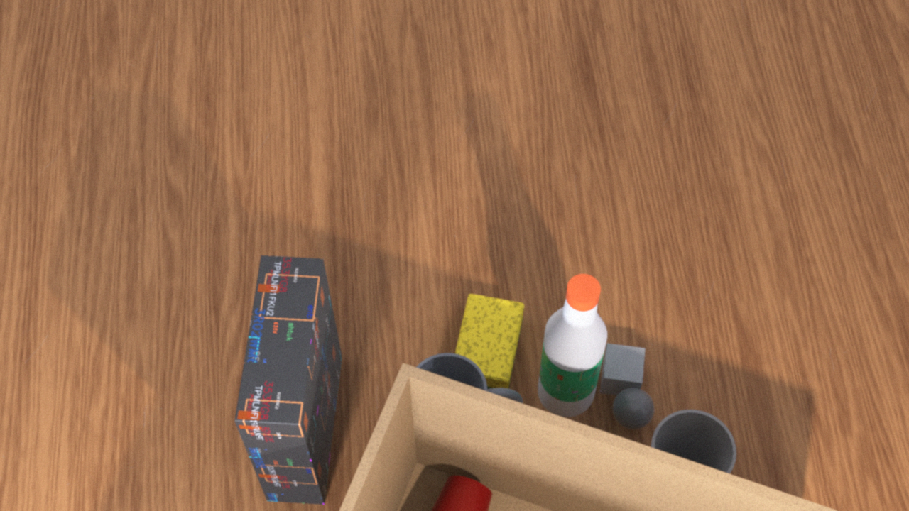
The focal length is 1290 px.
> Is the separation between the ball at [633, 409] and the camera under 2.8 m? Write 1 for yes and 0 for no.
1
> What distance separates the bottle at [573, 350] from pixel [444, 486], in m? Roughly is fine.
around 0.2 m
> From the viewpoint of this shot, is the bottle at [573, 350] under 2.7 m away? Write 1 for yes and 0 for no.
1
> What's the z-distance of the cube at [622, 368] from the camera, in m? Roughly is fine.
around 1.3 m
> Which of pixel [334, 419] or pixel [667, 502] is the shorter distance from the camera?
pixel [667, 502]
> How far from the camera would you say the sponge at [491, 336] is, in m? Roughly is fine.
around 1.4 m
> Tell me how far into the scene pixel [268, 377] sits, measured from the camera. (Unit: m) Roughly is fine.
around 1.1 m
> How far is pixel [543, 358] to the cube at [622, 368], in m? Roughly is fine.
around 0.1 m
